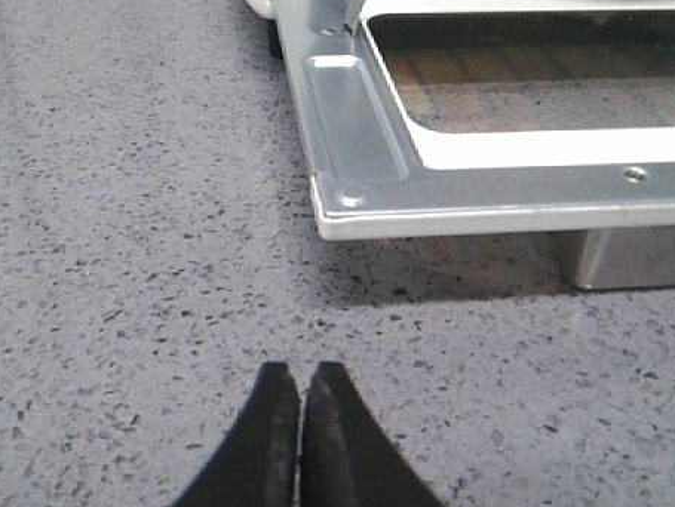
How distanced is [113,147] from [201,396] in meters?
0.123

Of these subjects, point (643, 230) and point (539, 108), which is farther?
point (539, 108)

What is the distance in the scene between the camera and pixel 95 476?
155 mm

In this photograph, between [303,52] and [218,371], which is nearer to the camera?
[218,371]

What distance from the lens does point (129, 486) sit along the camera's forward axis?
15.4cm

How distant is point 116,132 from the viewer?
26.8 centimetres

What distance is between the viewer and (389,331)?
0.630 ft

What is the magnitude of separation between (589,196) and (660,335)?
1.68 inches

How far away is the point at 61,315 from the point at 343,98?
0.328 feet

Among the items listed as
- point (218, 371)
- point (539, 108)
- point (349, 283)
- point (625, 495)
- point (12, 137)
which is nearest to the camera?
point (625, 495)

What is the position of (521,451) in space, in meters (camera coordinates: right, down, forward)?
(0.040, 0.043, 0.165)

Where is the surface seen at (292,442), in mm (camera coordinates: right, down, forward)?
(-5, 22, 89)

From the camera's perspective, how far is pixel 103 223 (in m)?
0.224

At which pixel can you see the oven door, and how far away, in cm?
(539, 162), 19.4 cm

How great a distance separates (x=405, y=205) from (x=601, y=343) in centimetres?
6.3

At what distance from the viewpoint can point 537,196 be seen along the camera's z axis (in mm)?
181

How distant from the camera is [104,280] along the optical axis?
0.665ft

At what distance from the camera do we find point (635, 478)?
0.162 meters
